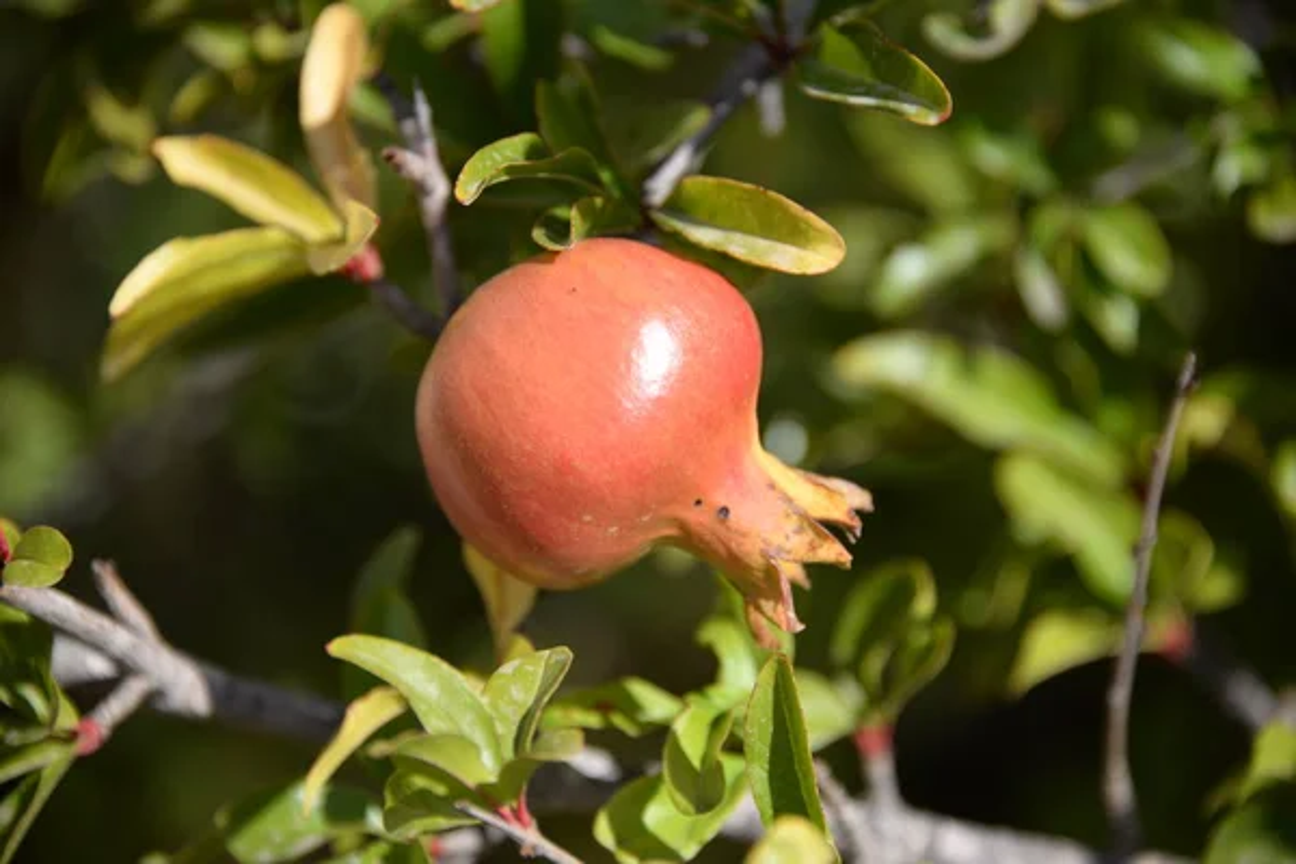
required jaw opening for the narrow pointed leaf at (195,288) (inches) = 0.6
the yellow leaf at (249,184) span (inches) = 1.7
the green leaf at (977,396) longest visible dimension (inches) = 2.9
